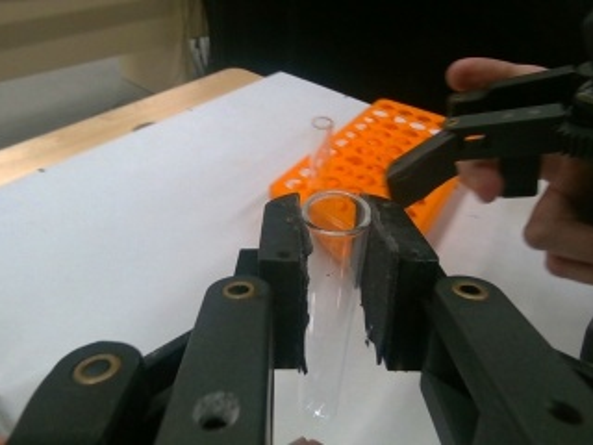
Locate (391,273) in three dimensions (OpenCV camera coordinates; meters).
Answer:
(0.019, 0.010, 0.080)

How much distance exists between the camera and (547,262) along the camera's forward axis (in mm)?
219

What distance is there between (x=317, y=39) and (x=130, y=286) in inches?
48.20

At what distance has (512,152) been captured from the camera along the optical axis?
7.12 inches

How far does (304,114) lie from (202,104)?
13.9 centimetres

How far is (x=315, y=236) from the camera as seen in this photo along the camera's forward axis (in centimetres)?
9.1

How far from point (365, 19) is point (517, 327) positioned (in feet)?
4.16

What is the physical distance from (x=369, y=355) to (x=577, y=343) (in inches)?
6.10

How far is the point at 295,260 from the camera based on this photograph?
0.08m

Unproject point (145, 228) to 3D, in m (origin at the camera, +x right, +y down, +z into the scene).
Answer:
(-0.132, 0.006, 0.348)

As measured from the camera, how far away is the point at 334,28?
1256 millimetres

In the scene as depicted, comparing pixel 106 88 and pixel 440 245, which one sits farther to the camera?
pixel 106 88

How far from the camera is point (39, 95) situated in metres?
1.92

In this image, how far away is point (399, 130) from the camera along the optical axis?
428 mm

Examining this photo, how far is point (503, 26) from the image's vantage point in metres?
0.94

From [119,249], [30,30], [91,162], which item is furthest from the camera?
[30,30]

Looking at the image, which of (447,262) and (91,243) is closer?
(91,243)
